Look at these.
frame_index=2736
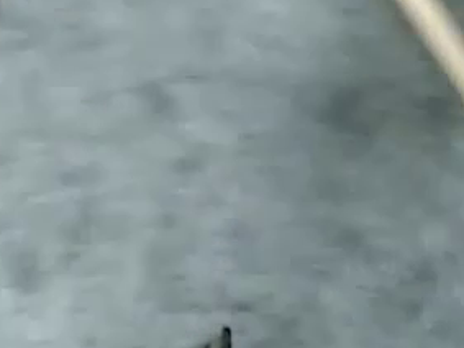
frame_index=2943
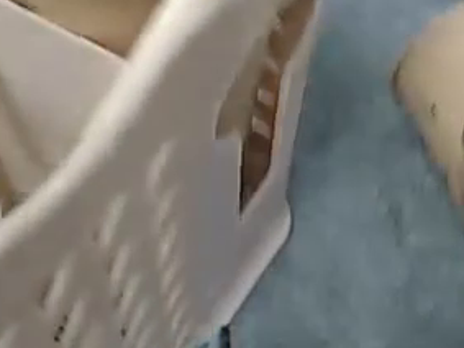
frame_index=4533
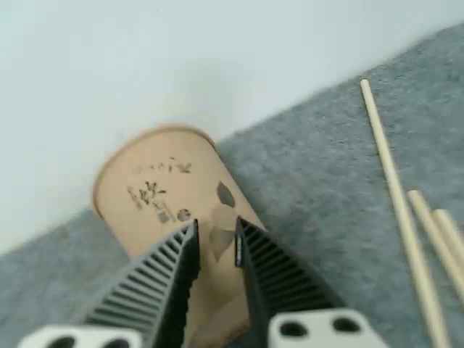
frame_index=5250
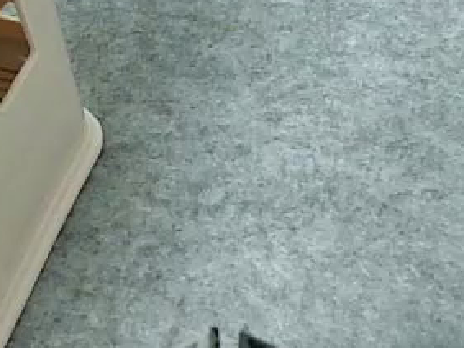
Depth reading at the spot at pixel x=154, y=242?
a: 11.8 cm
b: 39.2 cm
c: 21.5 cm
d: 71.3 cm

c: 21.5 cm

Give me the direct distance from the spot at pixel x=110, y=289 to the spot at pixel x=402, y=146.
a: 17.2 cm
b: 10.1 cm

b: 10.1 cm

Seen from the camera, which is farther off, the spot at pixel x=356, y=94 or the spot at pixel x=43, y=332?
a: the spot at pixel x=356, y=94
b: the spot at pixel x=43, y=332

a: the spot at pixel x=356, y=94

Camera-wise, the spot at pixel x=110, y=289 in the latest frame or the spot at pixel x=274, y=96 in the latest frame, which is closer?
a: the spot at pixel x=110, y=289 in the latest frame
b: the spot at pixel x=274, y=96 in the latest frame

a: the spot at pixel x=110, y=289 in the latest frame

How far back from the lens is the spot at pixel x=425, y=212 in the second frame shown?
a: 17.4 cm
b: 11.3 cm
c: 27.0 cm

c: 27.0 cm

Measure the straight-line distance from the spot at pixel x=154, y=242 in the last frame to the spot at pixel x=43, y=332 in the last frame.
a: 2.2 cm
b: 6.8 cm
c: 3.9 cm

c: 3.9 cm

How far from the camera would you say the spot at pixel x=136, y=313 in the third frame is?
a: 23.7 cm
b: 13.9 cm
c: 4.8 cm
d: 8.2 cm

d: 8.2 cm

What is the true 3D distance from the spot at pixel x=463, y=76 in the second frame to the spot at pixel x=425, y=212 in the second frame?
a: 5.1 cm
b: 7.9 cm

a: 5.1 cm

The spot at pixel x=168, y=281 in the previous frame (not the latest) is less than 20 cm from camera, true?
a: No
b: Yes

b: Yes

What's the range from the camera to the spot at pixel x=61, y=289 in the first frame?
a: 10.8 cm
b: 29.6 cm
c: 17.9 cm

c: 17.9 cm

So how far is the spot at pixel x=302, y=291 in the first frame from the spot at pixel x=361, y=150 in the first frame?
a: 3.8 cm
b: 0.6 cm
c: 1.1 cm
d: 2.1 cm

a: 3.8 cm

